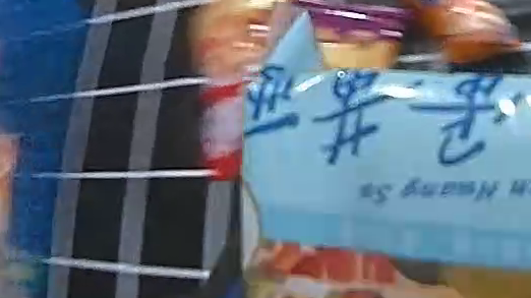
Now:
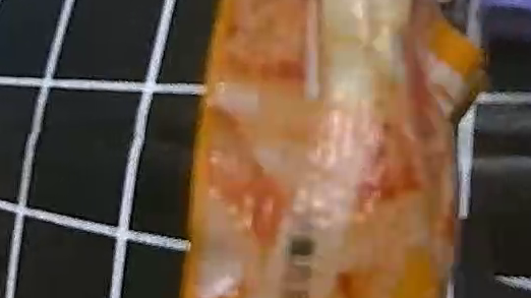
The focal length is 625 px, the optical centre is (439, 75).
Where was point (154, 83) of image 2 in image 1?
out of view
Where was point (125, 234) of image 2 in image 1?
out of view
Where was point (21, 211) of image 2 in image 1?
out of view
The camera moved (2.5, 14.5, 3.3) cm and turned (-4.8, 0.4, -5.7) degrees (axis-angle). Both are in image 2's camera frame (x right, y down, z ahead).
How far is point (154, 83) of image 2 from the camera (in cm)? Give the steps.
Same point in image 1: out of view, so can't triangulate
Depth ≈ 18.7 cm
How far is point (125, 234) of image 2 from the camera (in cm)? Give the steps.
Same point in image 1: out of view, so can't triangulate
Depth ≈ 17.1 cm
